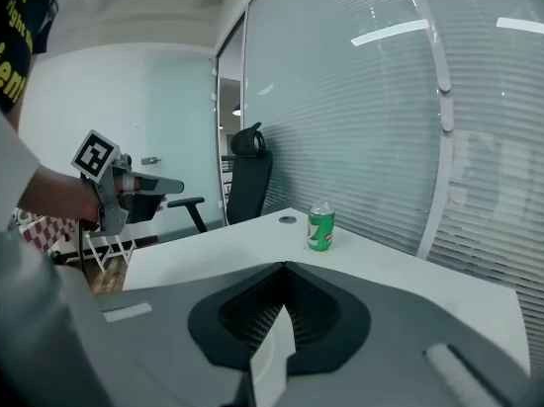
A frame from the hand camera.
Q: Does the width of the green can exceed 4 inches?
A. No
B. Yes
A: A
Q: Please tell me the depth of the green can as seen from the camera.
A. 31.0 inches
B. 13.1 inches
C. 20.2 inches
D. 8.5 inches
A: B
